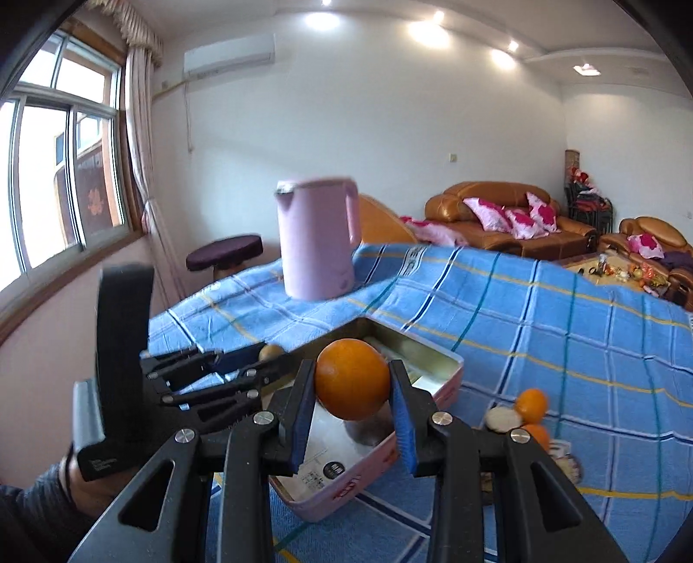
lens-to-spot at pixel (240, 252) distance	171 cm
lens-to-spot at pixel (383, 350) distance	33 cm
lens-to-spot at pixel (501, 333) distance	33 cm
